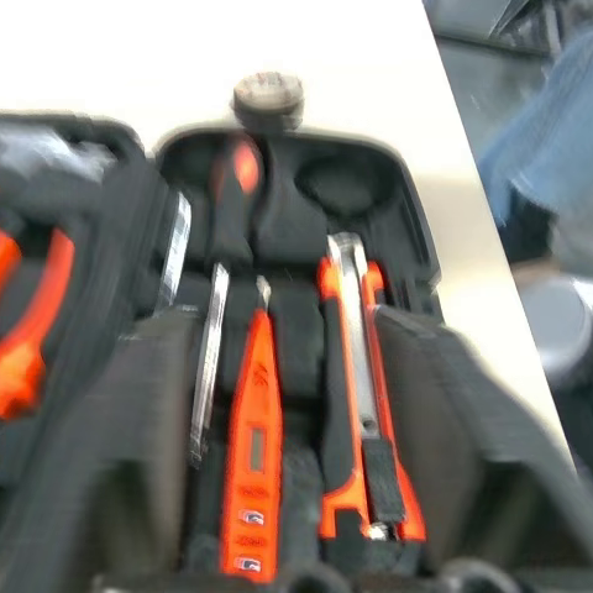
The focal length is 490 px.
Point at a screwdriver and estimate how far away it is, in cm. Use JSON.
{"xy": [250, 518], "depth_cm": 16.2}
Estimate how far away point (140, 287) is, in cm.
21.8
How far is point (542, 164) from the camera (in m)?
0.855
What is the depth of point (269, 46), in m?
0.383
